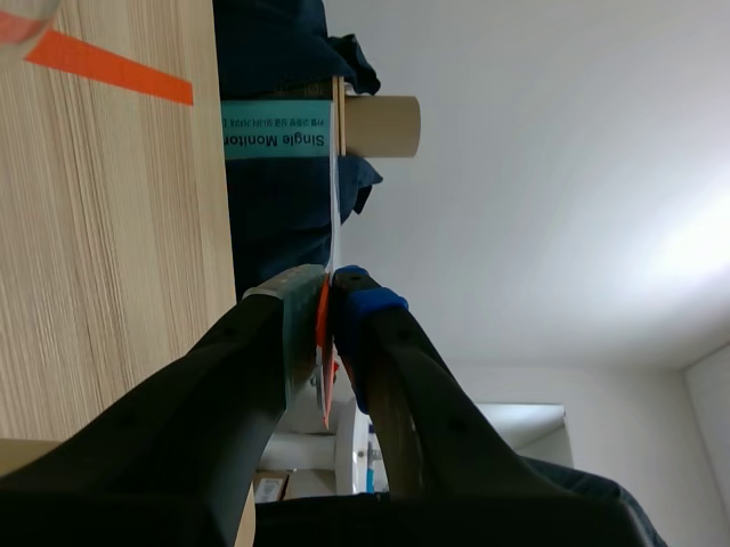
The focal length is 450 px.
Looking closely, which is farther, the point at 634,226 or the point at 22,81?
the point at 634,226

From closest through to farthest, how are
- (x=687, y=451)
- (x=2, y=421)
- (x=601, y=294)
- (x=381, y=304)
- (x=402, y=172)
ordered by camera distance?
(x=381, y=304) → (x=2, y=421) → (x=402, y=172) → (x=601, y=294) → (x=687, y=451)

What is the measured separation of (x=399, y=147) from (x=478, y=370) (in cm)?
211.1

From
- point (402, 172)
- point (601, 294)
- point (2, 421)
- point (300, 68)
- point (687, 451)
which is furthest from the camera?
point (687, 451)

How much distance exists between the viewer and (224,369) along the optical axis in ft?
0.25

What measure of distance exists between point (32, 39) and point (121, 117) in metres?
0.07

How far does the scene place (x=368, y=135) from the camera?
56.2 centimetres

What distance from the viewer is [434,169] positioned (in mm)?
1213

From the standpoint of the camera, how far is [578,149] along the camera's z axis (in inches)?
44.20

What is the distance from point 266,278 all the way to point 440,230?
926 millimetres

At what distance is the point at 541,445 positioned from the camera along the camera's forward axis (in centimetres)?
260.0

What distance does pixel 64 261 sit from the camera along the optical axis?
9.46 inches

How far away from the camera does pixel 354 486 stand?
202.1 centimetres

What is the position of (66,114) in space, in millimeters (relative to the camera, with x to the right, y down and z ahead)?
(-167, -86, 240)

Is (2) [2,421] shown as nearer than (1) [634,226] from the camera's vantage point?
Yes

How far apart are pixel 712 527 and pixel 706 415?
509 millimetres

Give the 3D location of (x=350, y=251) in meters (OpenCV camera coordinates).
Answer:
(-0.075, -0.069, 1.576)

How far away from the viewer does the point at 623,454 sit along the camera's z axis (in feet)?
7.38

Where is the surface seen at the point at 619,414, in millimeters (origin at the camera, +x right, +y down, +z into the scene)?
(1311, 759, 2332)

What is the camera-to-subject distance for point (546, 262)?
5.112 ft

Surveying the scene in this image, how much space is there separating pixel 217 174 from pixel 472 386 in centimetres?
226.1

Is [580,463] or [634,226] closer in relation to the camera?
[634,226]

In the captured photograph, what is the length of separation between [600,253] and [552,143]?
55.6 cm
